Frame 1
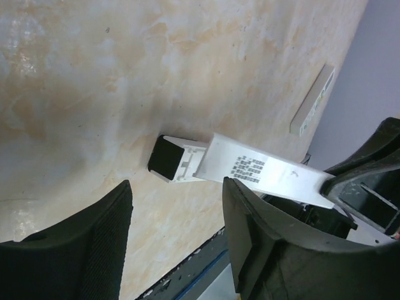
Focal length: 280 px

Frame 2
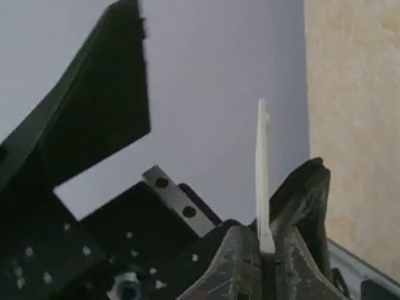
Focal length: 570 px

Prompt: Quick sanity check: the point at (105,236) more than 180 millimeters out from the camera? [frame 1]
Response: nope

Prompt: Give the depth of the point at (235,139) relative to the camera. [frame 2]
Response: That's 788 millimeters.

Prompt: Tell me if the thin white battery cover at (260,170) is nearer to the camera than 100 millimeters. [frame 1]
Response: nope

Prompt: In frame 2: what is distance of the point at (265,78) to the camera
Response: Estimated at 785 millimeters.

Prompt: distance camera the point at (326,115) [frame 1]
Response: 796 millimeters, roughly.

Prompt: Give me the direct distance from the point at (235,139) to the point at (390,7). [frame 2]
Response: About 317 millimeters.

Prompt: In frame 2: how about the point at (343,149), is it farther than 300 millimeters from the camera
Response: yep

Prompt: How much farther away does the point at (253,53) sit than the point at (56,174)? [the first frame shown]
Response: It's 134 millimeters deeper.

